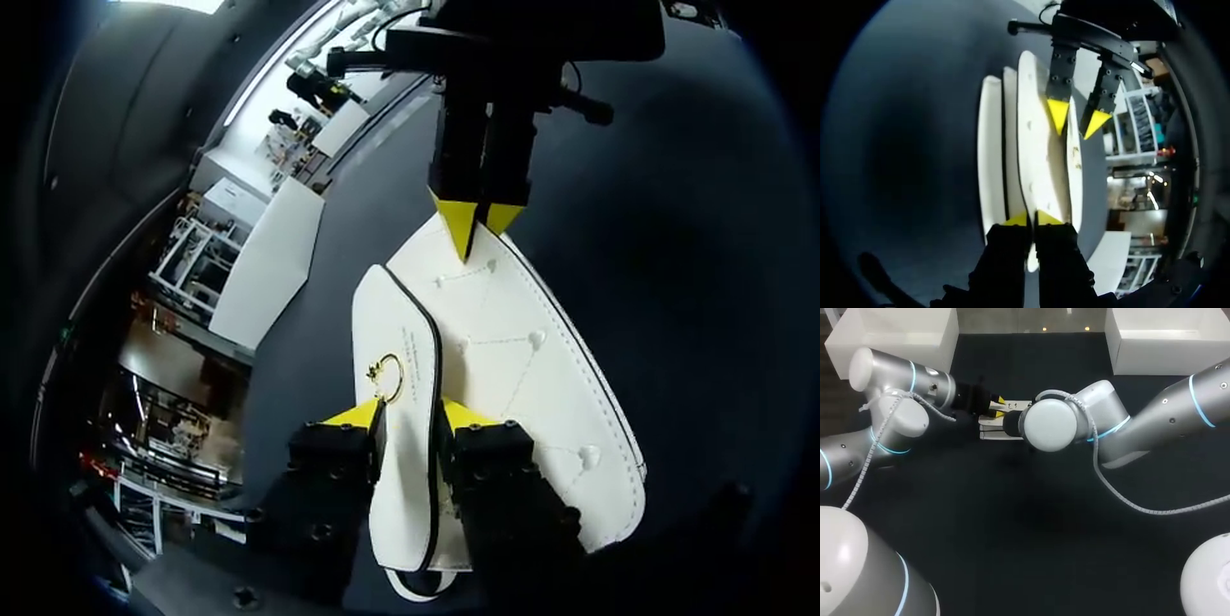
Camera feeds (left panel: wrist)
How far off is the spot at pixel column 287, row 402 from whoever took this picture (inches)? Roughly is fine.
14 in.
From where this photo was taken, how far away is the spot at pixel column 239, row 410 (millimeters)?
3363 mm.
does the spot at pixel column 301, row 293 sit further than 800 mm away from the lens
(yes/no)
No.
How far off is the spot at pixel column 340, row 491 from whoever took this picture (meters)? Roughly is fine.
0.06 m.
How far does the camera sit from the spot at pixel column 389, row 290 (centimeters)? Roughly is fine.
18 cm.
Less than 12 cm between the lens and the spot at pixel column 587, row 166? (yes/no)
No.
